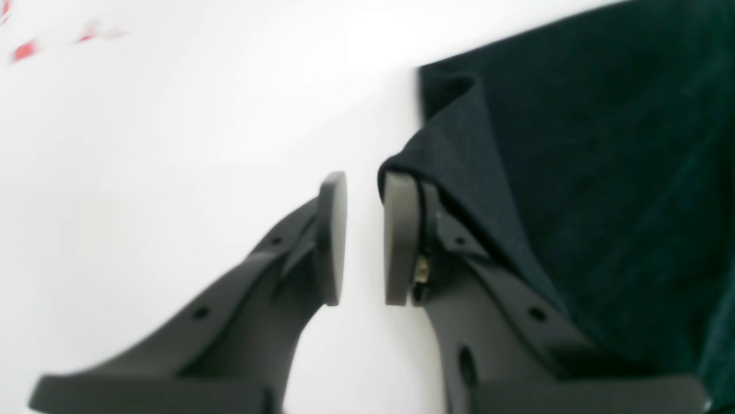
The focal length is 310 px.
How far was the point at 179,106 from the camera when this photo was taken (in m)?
0.142

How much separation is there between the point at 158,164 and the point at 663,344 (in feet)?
0.788

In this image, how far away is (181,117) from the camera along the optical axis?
0.143 metres

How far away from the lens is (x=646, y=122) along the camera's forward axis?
132 mm

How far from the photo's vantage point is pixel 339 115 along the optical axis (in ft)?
0.442

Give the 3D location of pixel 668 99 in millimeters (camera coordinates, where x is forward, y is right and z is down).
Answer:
(127, 122, -46)

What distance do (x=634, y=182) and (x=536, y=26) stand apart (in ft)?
0.265

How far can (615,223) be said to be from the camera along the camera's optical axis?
0.135 metres

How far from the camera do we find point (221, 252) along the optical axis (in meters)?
0.153

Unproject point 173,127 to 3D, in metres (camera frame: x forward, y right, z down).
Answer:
(0.144, -0.093, -0.038)

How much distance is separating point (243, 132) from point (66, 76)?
9.2 centimetres

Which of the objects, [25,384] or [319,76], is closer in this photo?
[319,76]

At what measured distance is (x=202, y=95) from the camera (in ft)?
0.461

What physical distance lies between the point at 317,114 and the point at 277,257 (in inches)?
3.14

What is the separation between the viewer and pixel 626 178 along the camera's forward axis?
137 millimetres

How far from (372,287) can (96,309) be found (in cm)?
15.2

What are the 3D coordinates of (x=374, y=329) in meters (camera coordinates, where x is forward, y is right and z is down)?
(0.151, 0.000, 0.057)

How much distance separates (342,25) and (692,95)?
146mm

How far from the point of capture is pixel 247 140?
0.142 meters

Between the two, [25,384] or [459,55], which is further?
[25,384]
